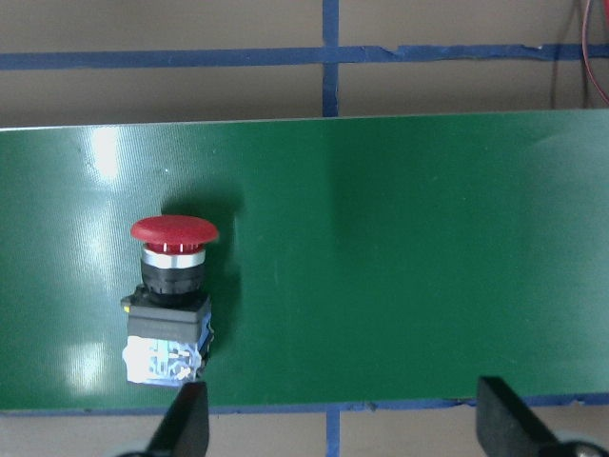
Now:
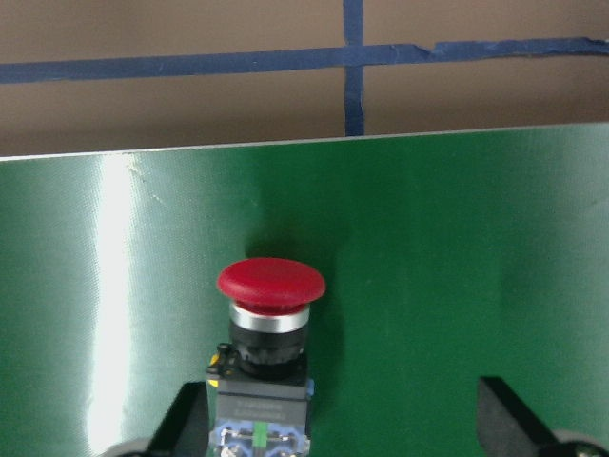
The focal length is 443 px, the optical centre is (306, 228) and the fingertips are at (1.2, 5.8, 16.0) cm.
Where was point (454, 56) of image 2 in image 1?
[413, 57]
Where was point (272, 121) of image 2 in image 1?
[261, 106]
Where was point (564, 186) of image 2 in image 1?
[483, 161]
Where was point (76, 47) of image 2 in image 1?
[99, 41]
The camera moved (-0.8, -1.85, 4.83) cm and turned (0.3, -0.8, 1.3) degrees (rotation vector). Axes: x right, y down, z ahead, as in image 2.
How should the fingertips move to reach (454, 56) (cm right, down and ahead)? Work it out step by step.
In image 1: (413, 57)
Lens distortion: small
Corrected for the turn = (413, 57) rotated by (-0.3, 0.8, -1.3) degrees = (415, 57)
Parallax in x = 415 − 454 = -39 px
Pixels from centre = 415 − 306 = 109 px
Depth = (focal length × move right − pixels from centre × move ahead) / parallax = (443 × (-0.8) − 109 × 4.83) / (-39) = (-354.4 − 526.47) / (-39) = -880.87 / (-39) = 22.6 cm
Right of the camera = (x − centre x) × depth / focal length = (454 − 306) × 22.6 / 443 = 7.6 cm
Down from the camera = (y − centre y) × depth / focal length = (56 − 228) × 22.6 / 443 = -8.8 cm
Offset = (right, down, depth) − fingertips = (7.6, -8.8, 22.6) − (1.2, 5.8, 16.0) = (6.4, -14.6, 6.6) cm
Would the fingertips close on that exact spot? no
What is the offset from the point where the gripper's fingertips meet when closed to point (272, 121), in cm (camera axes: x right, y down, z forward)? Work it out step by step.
In image 1: (261, 106)
Lens distortion: small
Corrected for the turn = (261, 106) rotated by (-0.3, 0.8, -1.3) degrees = (265, 110)
Parallax in y = 110 − 121 = -11 px
Pixels from centre = 110 − 228 = -118 px
Depth = (focal length × move down − pixels from centre × move ahead) / parallax = (443 × (-1.85) − (-118) × 4.83) / (-11) = (-819.55 − (-569.94)) / (-11) = -249.61 / (-11) = 22.7 cm
Right of the camera = (x − centre x) × depth / focal length = (272 − 306) × 22.7 / 443 = -1.7 cm
Down from the camera = (y − centre y) × depth / focal length = (121 − 228) × 22.7 / 443 = -5.5 cm
Offset = (right, down, depth) − fingertips = (-1.7, -5.5, 22.7) − (1.2, 5.8, 16.0) = (-2.9, -11.3, 6.7) cm
Would the fingertips close on that exact spot? no
